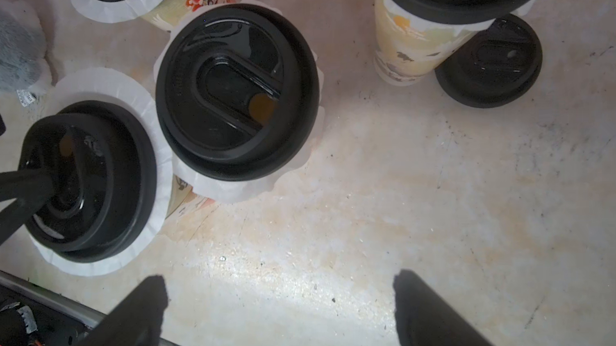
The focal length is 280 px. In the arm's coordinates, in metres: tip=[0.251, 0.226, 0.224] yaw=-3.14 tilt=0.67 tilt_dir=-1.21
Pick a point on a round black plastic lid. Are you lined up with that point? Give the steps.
Round black plastic lid: pixel (488, 74)
Spot straight below the gripper: (330, 222)
Gap right in the image ≈ 0.152 m
Gap up in the image ≈ 0.137 m
Image right, in the arm's axes = (cos(yaw), sin(yaw)) = (cos(-3.14), sin(-3.14)) = (-1.000, -0.002)
Image up, in the arm's axes = (-sin(yaw), cos(yaw)) = (0.002, -1.000)
Move = gap right × image right + gap up × image up = 0.152 × (-1.000, -0.002) + 0.137 × (0.002, -1.000) = (-0.152, -0.137) m
New position = tip + move = (0.251, 0.226) + (-0.152, -0.137) = (0.099, 0.089) m
Length of the move = √((-0.152)² + (-0.137)²) = 0.205 m
Lined up (within 0.02 m)? 0.205 ≥ 0.02, so no
